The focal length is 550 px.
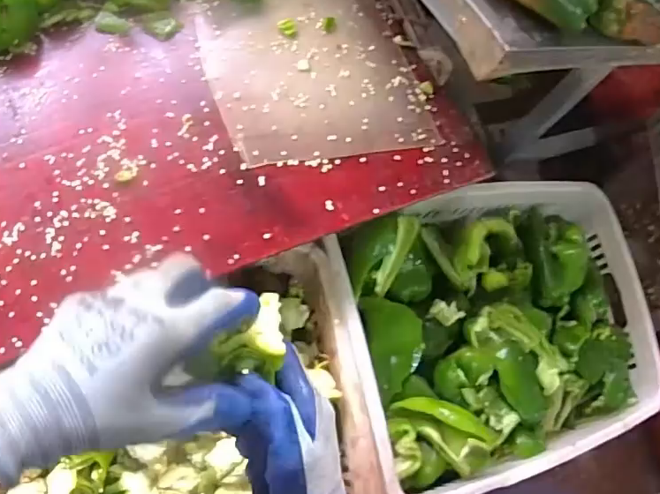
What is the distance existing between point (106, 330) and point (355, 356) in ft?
1.125

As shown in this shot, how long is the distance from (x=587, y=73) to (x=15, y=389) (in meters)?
0.719

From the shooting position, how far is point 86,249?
0.430 metres

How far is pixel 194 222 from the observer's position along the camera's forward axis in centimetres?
47.2

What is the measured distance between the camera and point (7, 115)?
0.455m

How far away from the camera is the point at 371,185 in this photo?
55.4cm

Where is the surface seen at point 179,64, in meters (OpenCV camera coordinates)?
(-0.146, -0.196, 0.536)

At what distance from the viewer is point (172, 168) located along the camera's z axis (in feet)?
1.589

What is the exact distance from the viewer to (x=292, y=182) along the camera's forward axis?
52.1 centimetres

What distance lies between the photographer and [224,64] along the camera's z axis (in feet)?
1.810

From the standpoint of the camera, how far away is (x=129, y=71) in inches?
20.27

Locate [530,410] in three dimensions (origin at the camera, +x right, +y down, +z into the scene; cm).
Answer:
(27.0, 19.2, 65.1)

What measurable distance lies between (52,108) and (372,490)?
494mm

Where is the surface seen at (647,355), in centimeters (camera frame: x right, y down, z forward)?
(50.6, 13.2, 73.2)

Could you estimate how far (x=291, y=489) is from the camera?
0.933 ft
